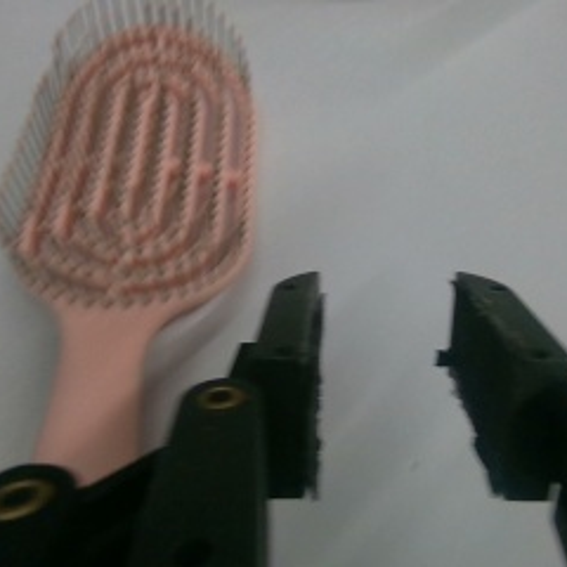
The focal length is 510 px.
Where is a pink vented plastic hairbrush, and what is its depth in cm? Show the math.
Location: (124, 197)
Endpoints: (0, 239), (250, 244)
Apparent span = √((250 − 0)² + (244 − 239)²) = 250 px
Real span ≈ 8.2 cm
Depth = focal length × real span ÷ apparent span = 510 × 8.2 ÷ 250 = 16.7 cm
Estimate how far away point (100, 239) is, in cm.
15.2
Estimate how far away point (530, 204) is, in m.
0.210
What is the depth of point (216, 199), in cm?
17.2
